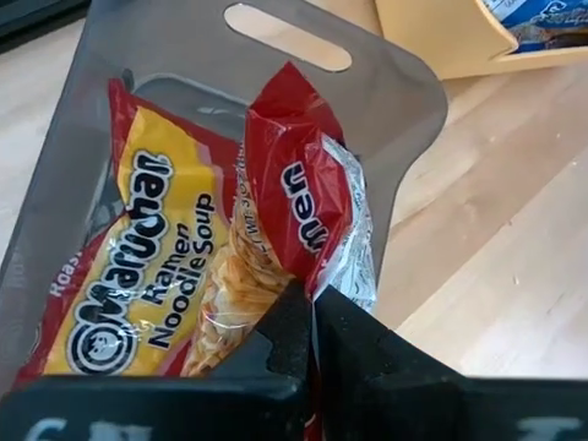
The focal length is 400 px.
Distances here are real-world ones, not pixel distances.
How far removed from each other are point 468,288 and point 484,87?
0.14 m

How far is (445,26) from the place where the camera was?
8.60 inches

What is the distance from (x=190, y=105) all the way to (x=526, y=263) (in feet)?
0.83

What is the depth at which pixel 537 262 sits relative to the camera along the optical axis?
29.7 centimetres

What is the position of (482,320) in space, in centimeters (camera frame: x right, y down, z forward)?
(12.5, 6.7, 27.2)

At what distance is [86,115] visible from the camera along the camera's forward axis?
0.19m

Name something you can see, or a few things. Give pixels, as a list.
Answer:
- red Maruchan noodle packet (303, 202)
- yellow-red packet (136, 277)

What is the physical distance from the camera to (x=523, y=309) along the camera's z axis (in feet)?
0.94

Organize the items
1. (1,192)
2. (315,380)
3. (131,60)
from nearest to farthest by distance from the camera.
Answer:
1. (315,380)
2. (1,192)
3. (131,60)

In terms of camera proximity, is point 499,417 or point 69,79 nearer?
point 499,417

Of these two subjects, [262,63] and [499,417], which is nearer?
[499,417]

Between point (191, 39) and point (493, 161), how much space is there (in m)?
0.22

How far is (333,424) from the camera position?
0.257 ft

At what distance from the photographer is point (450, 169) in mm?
273

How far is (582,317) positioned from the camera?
311 millimetres

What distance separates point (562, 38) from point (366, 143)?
139 mm

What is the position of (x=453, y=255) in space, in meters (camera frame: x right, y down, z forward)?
(0.105, 0.023, 0.268)

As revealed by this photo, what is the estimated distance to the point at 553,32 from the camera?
25.1 centimetres
